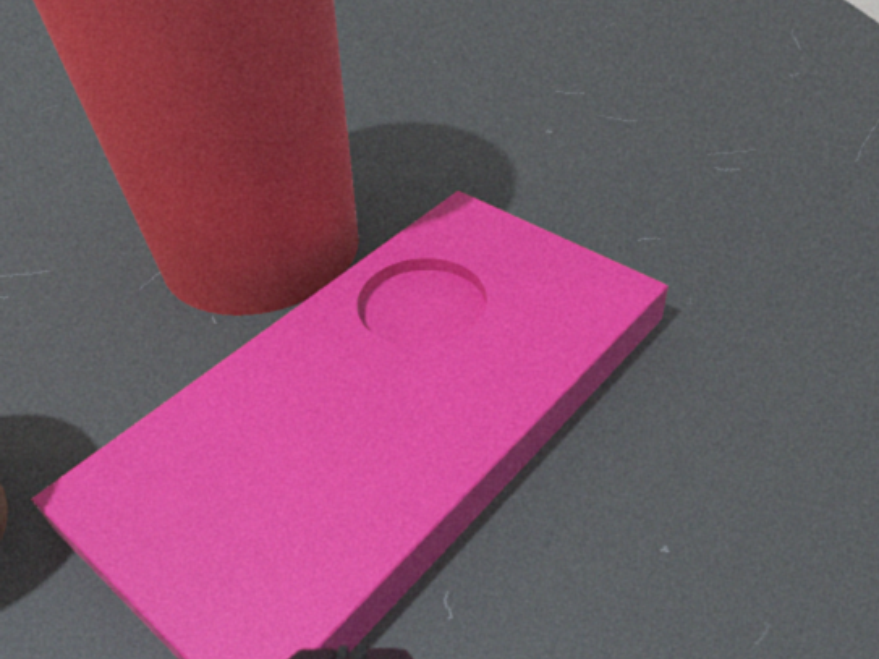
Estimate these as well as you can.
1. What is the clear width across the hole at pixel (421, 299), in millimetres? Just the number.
46
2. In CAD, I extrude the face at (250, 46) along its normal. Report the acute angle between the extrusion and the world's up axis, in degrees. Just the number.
87
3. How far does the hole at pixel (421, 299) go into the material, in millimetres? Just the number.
6
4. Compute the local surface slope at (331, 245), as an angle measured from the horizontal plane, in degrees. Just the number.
87
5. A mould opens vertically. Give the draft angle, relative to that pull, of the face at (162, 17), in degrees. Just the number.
2
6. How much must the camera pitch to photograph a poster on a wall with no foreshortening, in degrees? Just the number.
44
